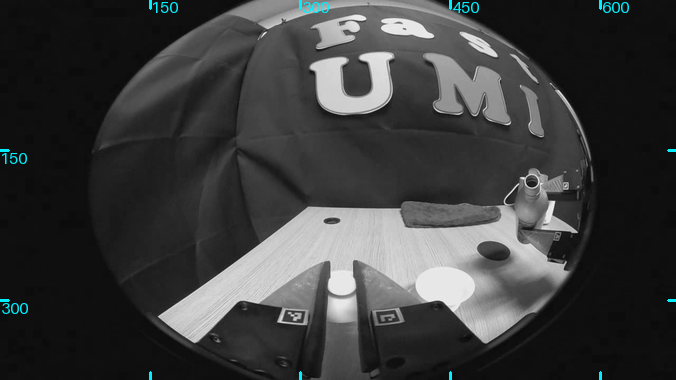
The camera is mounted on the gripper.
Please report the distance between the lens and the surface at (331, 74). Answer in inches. 20 inches.
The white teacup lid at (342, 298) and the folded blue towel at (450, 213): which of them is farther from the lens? The folded blue towel.
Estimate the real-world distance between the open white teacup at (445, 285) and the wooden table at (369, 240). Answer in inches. 11 inches.
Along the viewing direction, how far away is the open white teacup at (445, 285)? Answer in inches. 6 inches.
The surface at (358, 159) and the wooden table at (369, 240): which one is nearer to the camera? The wooden table at (369, 240).
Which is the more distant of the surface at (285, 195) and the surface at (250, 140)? The surface at (285, 195).
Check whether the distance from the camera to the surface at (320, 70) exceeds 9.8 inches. Yes.
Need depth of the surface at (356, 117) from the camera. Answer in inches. 22 inches.
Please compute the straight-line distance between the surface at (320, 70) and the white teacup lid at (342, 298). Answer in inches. 30 inches.
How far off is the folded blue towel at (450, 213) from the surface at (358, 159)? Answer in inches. 16 inches.
